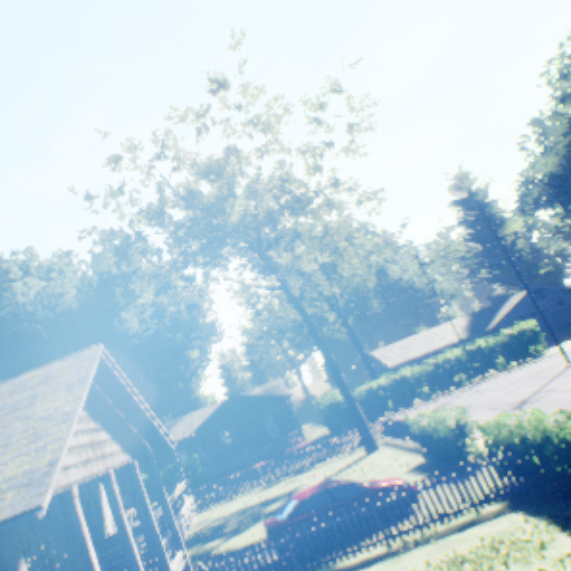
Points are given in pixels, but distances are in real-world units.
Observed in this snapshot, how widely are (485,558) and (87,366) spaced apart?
963cm

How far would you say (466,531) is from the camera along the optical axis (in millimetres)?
17101

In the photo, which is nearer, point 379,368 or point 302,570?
point 302,570

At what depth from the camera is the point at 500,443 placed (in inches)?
776

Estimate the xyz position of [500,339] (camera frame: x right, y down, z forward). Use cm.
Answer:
(1778, 449, 5940)

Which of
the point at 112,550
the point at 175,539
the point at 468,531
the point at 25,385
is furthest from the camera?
the point at 112,550

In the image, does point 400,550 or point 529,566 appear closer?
point 529,566

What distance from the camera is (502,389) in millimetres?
44729

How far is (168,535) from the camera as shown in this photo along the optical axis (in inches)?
1036

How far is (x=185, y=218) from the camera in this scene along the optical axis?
134 ft

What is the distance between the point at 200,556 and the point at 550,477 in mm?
13989

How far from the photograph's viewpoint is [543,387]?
38615 millimetres

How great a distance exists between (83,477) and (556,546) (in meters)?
9.86

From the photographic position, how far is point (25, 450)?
717 centimetres

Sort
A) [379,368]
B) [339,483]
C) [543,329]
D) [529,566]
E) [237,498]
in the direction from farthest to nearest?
[379,368] → [543,329] → [237,498] → [339,483] → [529,566]

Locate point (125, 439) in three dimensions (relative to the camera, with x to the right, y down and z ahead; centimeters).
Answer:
(-365, 341, 1347)

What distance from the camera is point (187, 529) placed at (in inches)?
1291

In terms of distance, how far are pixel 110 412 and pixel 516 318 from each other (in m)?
62.9

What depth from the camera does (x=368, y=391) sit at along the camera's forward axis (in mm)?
57422

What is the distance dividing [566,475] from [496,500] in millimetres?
2479

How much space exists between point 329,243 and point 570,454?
203 feet

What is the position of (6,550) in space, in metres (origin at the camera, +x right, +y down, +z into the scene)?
(-2.92, 2.76, 6.10)
